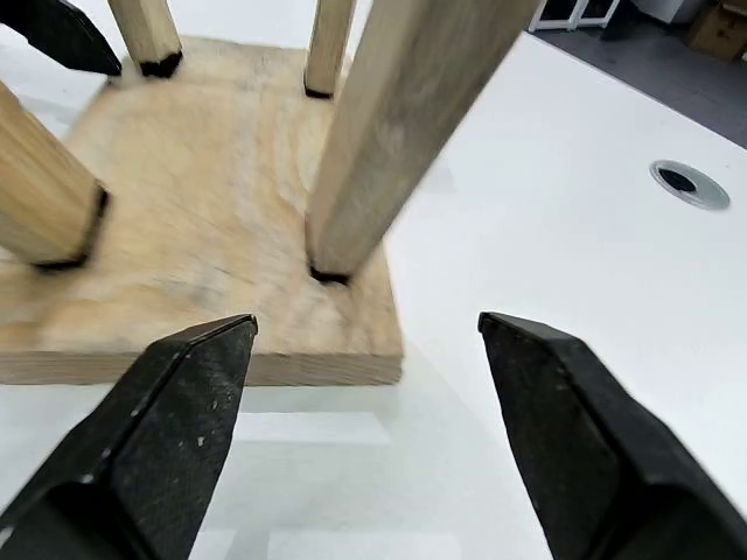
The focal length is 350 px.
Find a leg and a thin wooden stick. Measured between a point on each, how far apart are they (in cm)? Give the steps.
Leg: pixel (144, 20), depth ~ 19.4 cm
Thin wooden stick: pixel (333, 18), depth ~ 19.2 cm
Gap across the image ~ 10.5 cm
Depth gap = 19.4 - 19.2 = 0.2 cm
Distance = sqrt(gap across the image**2 + depth gap**2) = sqrt(10.5**2 + 0.2**2) = 10.5 cm
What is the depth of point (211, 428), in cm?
7.4
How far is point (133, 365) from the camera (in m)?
0.065
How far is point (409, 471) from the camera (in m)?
0.125
